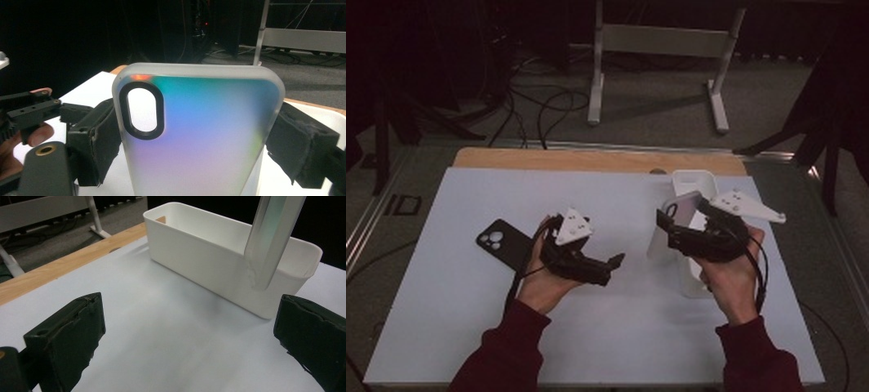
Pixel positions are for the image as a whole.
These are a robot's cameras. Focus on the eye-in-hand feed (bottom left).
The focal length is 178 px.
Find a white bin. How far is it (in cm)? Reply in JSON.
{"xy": [212, 257], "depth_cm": 26.5}
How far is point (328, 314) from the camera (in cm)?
6.7
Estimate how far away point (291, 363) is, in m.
0.230
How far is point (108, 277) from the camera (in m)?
0.339
